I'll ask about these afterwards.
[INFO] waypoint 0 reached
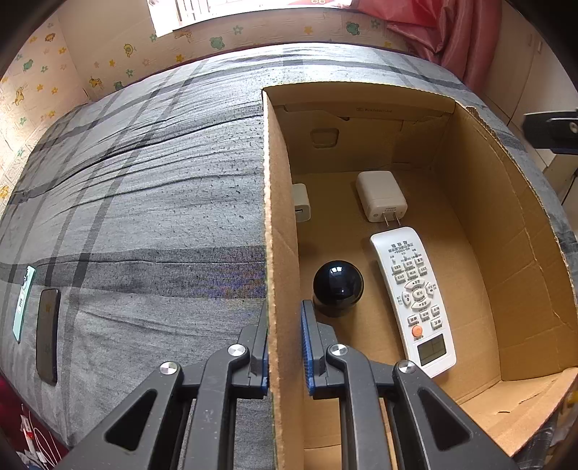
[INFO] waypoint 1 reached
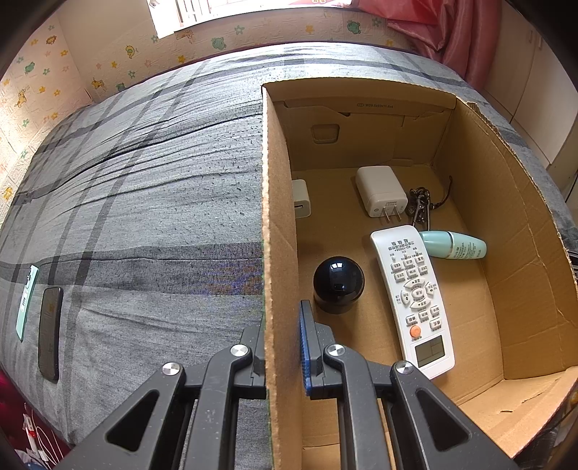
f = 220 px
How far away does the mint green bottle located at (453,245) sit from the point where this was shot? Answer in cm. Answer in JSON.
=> {"answer_cm": 16.3}
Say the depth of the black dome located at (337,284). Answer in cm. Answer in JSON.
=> {"answer_cm": 14.8}
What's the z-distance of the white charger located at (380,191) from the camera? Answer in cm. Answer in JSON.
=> {"answer_cm": 19.5}
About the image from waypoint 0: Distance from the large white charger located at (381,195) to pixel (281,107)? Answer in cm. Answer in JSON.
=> {"answer_cm": 12.8}
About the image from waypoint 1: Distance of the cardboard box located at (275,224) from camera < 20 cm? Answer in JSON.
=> {"answer": true}
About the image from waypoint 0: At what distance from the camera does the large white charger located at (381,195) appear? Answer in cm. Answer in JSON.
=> {"answer_cm": 19.8}
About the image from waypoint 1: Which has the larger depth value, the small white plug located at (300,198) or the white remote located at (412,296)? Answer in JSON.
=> {"answer": "small white plug"}
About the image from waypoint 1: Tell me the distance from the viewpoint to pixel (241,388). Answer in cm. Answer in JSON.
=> {"answer_cm": 6.5}
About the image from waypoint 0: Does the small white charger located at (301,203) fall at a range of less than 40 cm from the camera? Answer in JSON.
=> {"answer": true}
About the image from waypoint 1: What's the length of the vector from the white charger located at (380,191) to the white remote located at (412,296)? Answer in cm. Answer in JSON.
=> {"answer_cm": 10.3}
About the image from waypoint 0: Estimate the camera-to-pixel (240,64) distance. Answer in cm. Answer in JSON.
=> {"answer_cm": 48.5}
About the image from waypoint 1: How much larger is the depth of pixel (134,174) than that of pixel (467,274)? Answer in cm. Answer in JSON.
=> {"answer_cm": 13.3}
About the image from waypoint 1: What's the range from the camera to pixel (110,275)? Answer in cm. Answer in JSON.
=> {"answer_cm": 21.2}
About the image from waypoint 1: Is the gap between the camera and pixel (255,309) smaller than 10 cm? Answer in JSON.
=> {"answer": false}
